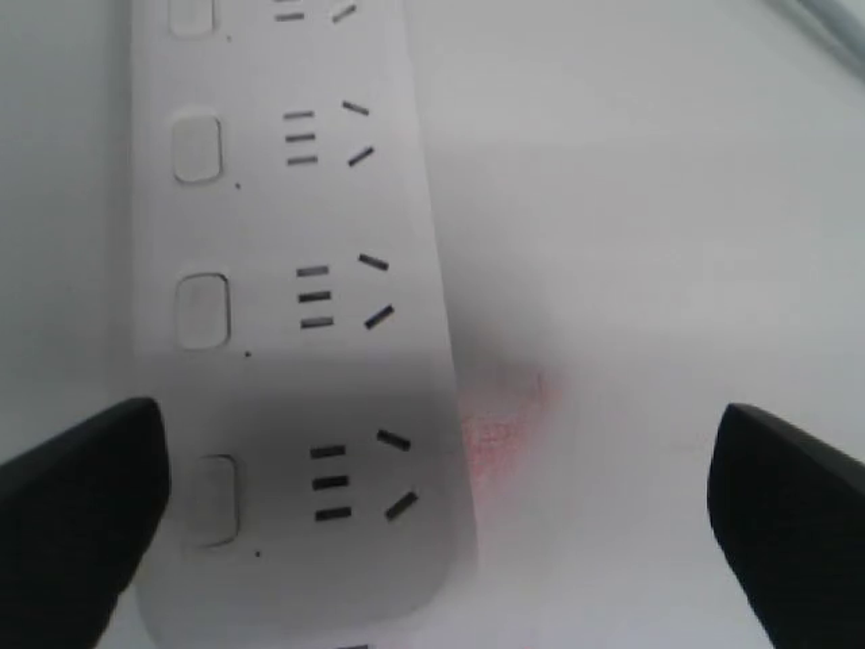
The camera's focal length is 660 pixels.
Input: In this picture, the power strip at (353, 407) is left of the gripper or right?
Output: left
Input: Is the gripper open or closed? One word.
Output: Open
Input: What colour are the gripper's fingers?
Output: The gripper's fingers are black.
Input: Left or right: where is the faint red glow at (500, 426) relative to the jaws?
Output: right
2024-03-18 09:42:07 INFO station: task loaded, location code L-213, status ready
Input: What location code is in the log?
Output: Location code L-213
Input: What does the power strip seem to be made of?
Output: It seems to be made of plastic.
